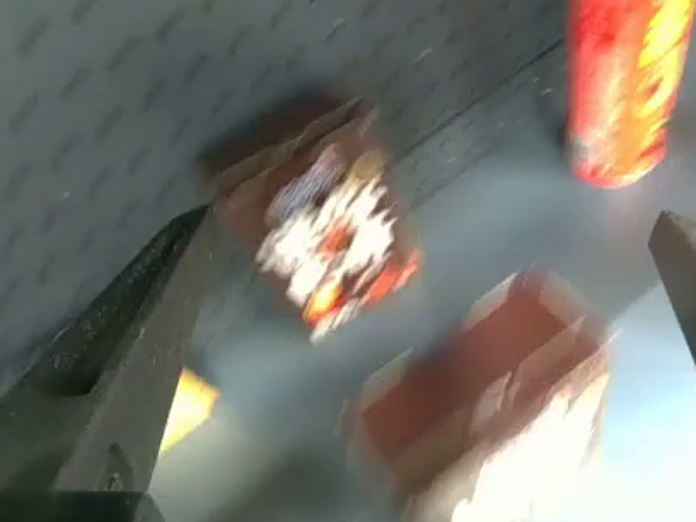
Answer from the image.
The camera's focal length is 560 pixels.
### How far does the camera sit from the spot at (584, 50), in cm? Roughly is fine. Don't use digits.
Thirty-two centimetres.

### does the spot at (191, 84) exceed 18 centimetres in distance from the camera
Yes.

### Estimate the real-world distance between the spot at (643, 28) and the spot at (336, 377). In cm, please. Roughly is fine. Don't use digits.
Twenty-eight centimetres.

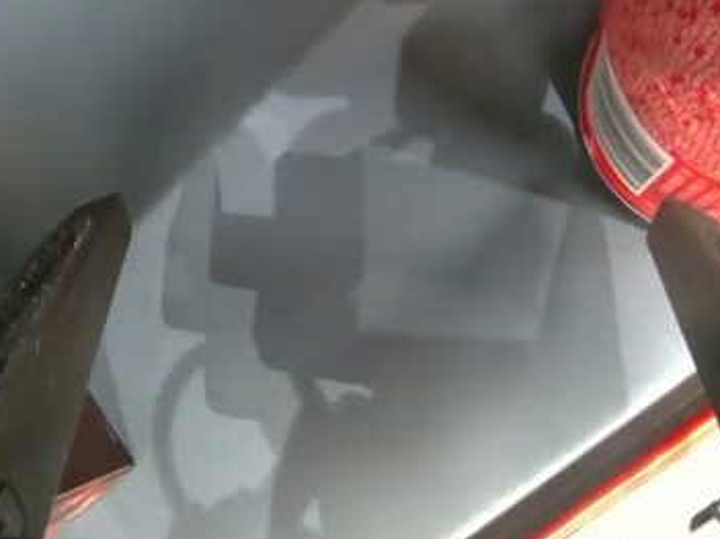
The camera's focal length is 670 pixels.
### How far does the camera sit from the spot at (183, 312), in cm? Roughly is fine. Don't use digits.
Nineteen centimetres.

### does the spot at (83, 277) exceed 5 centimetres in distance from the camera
Yes.

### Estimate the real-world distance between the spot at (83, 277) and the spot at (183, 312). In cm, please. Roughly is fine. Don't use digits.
Eight centimetres.

